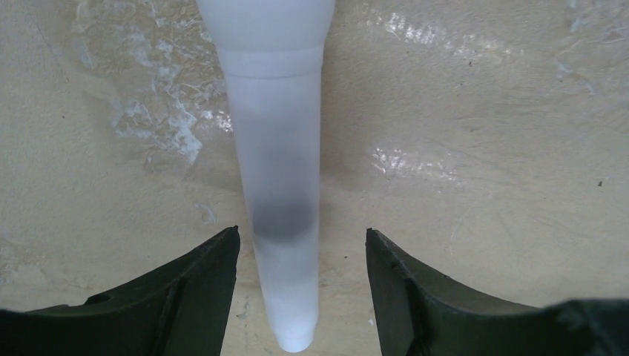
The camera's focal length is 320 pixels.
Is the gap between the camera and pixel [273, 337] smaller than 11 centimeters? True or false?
False
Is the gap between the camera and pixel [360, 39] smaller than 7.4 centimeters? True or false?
False
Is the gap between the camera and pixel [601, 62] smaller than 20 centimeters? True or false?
True
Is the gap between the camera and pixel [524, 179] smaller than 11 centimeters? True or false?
False
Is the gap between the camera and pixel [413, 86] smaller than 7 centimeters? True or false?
False
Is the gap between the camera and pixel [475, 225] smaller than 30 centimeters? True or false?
True
